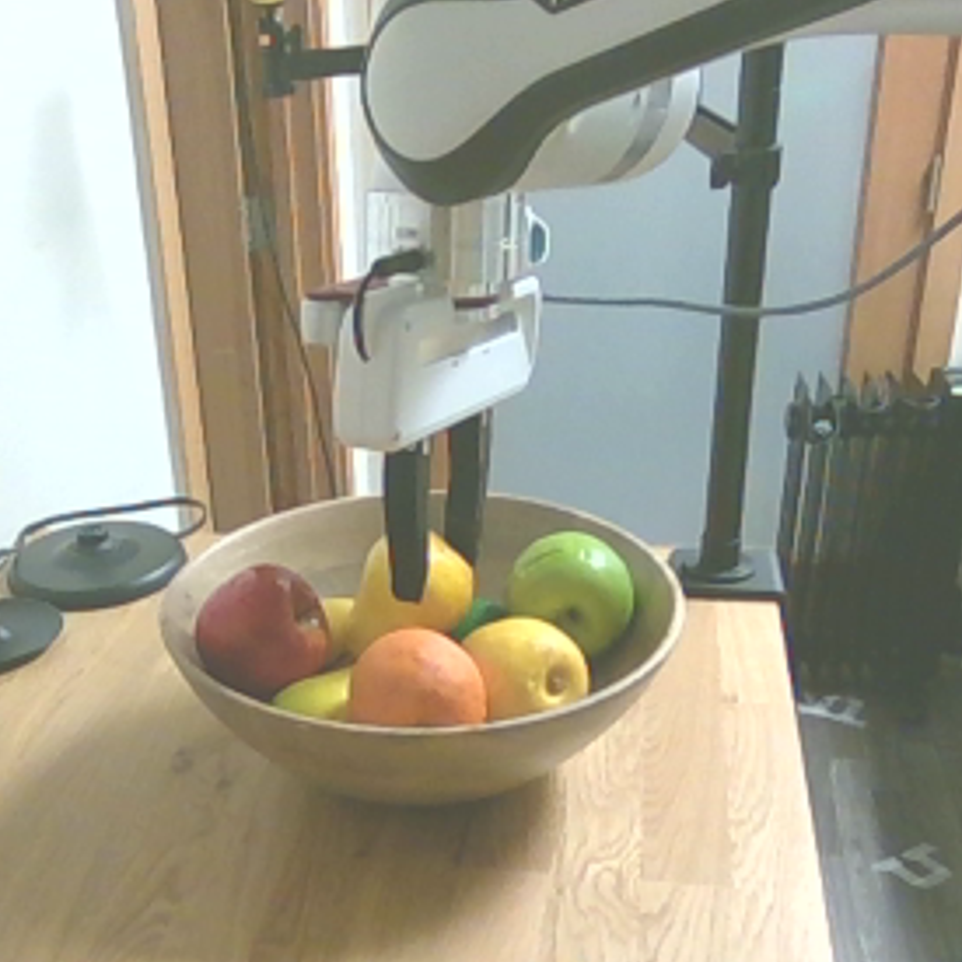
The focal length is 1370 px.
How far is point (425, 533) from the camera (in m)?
0.779
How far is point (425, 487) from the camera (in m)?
0.768
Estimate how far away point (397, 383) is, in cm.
69.7
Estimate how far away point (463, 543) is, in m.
0.846
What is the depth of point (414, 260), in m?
0.717
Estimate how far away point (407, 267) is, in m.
0.711
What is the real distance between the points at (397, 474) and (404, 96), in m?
0.225
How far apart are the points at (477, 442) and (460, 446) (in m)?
0.011
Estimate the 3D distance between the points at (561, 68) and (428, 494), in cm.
26.9
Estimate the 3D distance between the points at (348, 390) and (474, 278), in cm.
9.4
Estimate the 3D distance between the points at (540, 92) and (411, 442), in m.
0.224
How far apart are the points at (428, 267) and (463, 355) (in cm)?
6.0
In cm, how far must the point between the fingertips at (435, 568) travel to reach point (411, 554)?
4.5
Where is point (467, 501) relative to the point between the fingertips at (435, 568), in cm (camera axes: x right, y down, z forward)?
2.0, -4.1, 0.6
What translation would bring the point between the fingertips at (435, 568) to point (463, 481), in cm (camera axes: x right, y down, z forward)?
1.7, -5.3, 0.2
